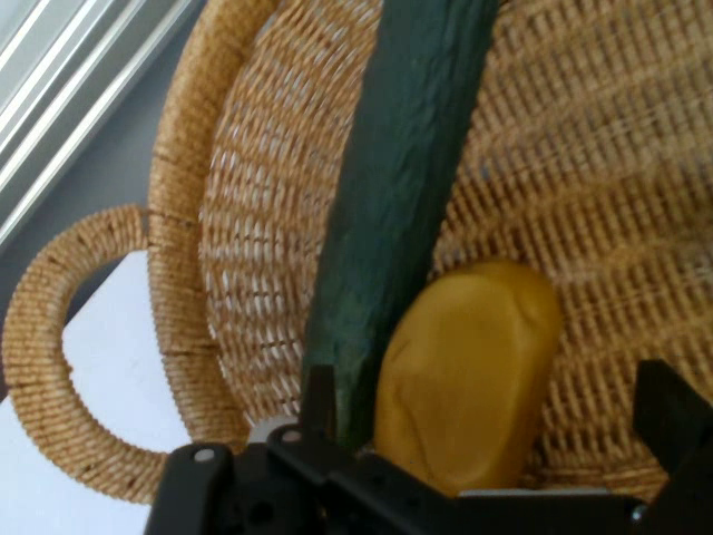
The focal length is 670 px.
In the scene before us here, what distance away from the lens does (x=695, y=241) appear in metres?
0.24

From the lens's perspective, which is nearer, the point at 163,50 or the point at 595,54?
the point at 595,54

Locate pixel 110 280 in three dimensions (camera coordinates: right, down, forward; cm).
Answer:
(-13.2, 0.7, 36.3)

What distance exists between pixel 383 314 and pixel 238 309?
7.0 cm

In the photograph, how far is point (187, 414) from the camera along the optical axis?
23.7 centimetres

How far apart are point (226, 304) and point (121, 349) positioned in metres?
0.11

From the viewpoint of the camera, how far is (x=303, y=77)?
0.28 meters

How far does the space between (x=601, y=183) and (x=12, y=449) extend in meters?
0.33

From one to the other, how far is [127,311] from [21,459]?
0.341 feet

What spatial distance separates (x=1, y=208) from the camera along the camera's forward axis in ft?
1.50

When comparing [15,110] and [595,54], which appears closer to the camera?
[595,54]

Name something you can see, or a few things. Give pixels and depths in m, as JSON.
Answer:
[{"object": "yellow-brown rounded vegetable", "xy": [468, 369], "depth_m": 0.210}, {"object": "long dark green cucumber", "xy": [401, 190], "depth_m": 0.220}]

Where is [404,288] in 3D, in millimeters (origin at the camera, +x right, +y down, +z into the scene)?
(16, 7, 229)

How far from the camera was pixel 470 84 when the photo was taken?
21.5 cm

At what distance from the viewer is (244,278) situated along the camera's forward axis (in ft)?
0.91

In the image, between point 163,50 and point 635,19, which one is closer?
point 635,19

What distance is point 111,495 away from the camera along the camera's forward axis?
0.22 metres

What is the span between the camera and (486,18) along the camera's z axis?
0.21 m
